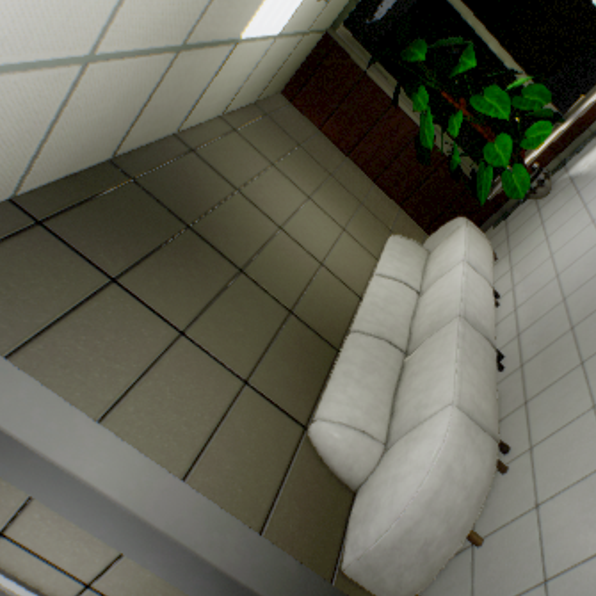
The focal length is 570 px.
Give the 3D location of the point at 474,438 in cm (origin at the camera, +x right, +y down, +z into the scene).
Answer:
(110, 88, 334)

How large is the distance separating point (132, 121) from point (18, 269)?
1.46 m

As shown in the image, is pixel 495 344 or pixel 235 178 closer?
pixel 495 344

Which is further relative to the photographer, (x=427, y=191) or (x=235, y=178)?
(x=427, y=191)

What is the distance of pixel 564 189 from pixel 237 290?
4222mm

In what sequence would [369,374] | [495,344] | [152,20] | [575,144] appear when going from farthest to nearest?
[575,144] → [495,344] → [369,374] → [152,20]

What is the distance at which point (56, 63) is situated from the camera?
2.97 m

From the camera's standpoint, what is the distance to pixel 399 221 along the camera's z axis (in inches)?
304

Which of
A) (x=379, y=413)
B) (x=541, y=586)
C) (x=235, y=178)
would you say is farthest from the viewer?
(x=235, y=178)

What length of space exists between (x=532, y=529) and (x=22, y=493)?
2.57 m

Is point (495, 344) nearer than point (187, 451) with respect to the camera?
No

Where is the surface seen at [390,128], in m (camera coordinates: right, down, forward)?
(1.30, -2.24, 7.70)

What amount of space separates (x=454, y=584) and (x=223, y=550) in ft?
4.50

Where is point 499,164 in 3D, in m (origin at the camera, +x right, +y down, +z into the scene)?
(2.30, -1.50, 6.24)

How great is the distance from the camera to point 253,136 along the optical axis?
645 cm

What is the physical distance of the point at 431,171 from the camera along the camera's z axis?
776cm

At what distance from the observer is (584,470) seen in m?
2.85

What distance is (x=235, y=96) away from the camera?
6130mm

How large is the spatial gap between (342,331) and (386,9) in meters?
4.60

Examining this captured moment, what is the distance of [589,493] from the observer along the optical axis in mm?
2694

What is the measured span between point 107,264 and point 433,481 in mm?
2356

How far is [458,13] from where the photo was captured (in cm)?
703

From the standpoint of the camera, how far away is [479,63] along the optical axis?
7.18m
